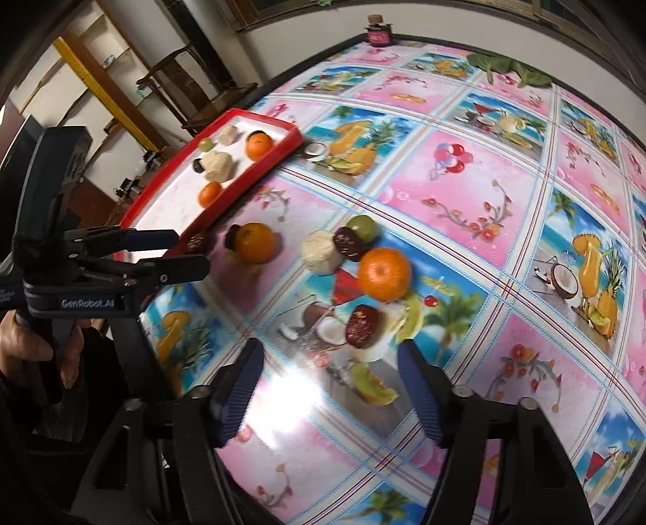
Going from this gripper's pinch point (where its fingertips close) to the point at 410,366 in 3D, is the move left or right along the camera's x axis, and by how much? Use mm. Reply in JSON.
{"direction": "right", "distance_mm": 32}

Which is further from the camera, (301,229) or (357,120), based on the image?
(357,120)

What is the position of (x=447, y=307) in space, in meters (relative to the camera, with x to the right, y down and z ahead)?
(0.084, 0.021, 0.162)

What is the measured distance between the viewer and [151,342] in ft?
0.740

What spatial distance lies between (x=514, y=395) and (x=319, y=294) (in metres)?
0.169

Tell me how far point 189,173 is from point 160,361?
0.954 ft

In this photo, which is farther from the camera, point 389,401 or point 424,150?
point 424,150

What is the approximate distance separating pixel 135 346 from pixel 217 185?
0.220 m

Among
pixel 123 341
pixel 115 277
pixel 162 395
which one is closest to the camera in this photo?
pixel 115 277

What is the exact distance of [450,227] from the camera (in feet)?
0.599

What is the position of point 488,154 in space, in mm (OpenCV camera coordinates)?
(167, -129, 197)

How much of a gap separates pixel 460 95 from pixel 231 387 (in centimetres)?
40.6

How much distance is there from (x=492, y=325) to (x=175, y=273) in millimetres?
219

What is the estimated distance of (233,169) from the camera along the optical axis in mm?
289

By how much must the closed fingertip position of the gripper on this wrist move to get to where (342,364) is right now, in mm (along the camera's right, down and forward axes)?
(8, 24, 38)

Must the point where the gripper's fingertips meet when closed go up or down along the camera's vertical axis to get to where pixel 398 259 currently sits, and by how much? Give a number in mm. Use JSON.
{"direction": "up", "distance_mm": 48}

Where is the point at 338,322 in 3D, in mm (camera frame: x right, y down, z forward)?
(7, 33, 180)

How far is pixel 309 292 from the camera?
0.643ft

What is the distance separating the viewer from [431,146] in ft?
0.720

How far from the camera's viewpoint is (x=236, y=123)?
13.91 inches

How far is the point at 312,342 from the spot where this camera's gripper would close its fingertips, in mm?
54

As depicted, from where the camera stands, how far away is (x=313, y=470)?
0.140 m

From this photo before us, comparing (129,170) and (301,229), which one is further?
(129,170)

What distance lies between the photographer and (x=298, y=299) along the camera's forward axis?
19.6 cm

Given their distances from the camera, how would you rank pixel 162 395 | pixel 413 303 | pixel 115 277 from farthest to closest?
pixel 162 395 → pixel 413 303 → pixel 115 277

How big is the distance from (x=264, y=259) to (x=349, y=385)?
0.125m

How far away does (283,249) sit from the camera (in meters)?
0.219
